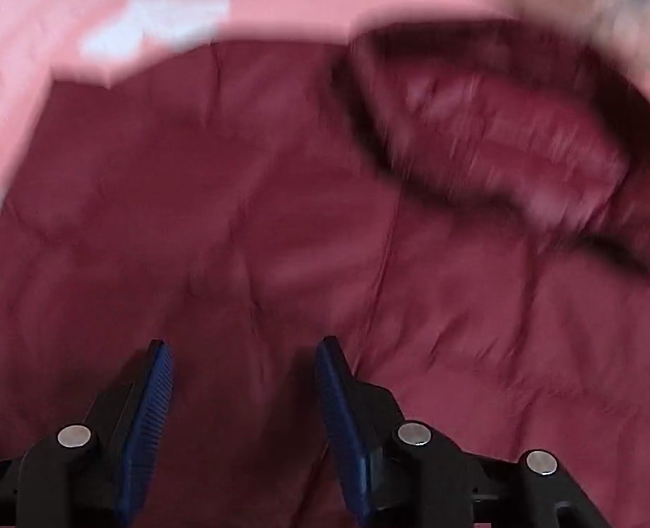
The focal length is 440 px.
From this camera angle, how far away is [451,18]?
221mm

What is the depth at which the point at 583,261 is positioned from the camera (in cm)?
20.2

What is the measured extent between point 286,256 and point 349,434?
0.099 m

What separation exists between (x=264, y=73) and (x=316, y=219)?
0.093 meters

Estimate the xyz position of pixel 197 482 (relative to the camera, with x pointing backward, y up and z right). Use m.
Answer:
(-0.125, -0.072, -0.039)

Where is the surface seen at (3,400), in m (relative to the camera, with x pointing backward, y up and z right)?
(-0.123, -0.053, -0.115)

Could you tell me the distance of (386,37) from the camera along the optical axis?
212 mm

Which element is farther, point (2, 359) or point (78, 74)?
point (78, 74)

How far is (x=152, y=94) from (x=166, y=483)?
188 millimetres

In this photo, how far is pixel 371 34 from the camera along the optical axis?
20.4 cm

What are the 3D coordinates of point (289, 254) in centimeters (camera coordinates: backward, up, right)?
(-17.7, 0.4, -1.4)

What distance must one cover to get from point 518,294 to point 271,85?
0.530 feet

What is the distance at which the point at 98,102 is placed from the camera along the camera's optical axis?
0.663ft

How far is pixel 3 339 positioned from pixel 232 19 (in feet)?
0.830

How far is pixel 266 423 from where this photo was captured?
0.460 feet

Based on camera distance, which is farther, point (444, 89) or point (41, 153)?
point (444, 89)

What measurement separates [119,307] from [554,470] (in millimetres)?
150

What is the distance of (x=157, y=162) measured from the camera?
0.617 ft

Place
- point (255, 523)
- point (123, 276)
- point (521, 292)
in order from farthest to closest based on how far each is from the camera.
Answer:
point (521, 292), point (123, 276), point (255, 523)

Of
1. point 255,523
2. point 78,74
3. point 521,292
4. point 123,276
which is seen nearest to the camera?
point 255,523

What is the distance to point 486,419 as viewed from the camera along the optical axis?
0.502 feet

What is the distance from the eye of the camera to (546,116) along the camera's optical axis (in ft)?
0.801

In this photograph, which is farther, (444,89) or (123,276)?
(444,89)
